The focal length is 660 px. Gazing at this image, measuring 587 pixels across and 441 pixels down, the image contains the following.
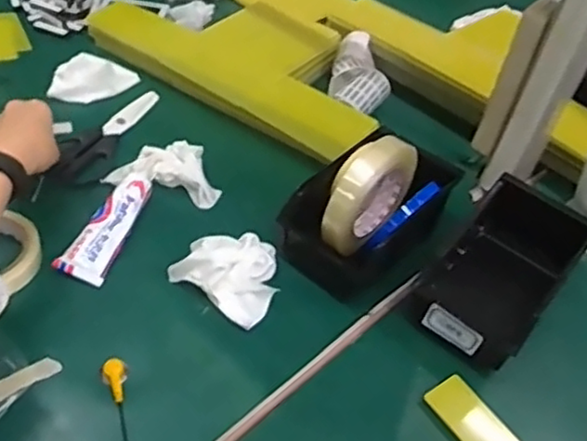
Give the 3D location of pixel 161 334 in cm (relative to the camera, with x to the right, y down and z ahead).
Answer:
(-11.5, 9.9, 57.0)

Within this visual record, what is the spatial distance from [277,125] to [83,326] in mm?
317

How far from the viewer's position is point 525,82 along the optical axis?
63.3cm

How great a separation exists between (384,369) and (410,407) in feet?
0.128

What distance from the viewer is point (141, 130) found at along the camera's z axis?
755 mm

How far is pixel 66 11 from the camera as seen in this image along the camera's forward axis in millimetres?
893

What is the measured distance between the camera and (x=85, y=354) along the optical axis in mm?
551

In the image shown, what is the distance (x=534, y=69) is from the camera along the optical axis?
621mm

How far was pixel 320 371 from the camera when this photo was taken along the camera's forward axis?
56.2 centimetres

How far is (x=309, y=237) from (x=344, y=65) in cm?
27.3

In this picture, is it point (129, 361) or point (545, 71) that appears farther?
point (545, 71)

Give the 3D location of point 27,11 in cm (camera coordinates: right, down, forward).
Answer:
(-36.5, -28.6, 88.8)

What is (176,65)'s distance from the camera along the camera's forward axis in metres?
0.796

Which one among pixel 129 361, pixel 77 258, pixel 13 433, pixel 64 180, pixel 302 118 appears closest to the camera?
pixel 13 433

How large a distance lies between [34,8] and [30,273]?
1.548ft

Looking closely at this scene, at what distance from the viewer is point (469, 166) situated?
0.744 meters

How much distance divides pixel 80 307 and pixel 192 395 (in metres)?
0.134

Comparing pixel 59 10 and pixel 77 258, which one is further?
pixel 59 10

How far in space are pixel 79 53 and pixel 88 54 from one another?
0.011 meters

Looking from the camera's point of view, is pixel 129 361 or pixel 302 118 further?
pixel 302 118

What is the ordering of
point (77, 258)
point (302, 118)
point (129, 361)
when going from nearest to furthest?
1. point (129, 361)
2. point (77, 258)
3. point (302, 118)

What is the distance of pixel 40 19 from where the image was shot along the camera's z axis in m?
0.879

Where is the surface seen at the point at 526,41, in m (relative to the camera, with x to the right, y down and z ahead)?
(0.214, -0.165, 0.621)
